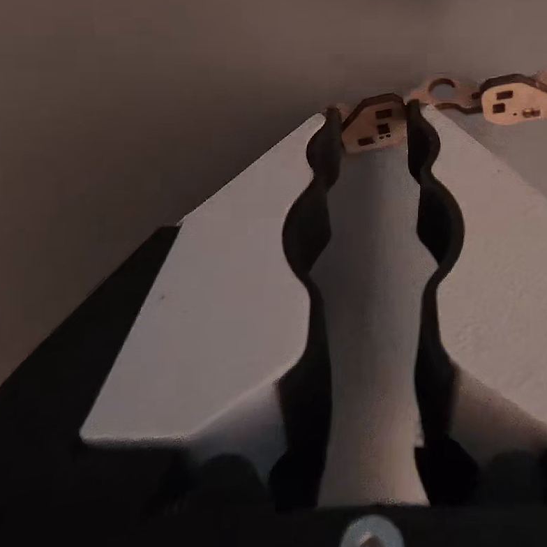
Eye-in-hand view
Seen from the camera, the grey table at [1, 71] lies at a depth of 16 centimetres.
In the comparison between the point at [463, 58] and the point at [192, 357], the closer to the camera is the point at [192, 357].
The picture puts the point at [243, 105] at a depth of 17 centimetres.
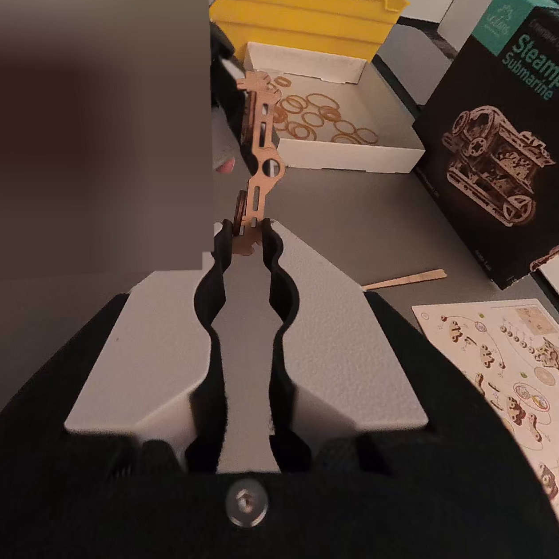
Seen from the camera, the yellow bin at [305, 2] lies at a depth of 39 centimetres.
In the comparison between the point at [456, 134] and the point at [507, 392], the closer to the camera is the point at [507, 392].
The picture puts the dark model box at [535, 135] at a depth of 29 centimetres.
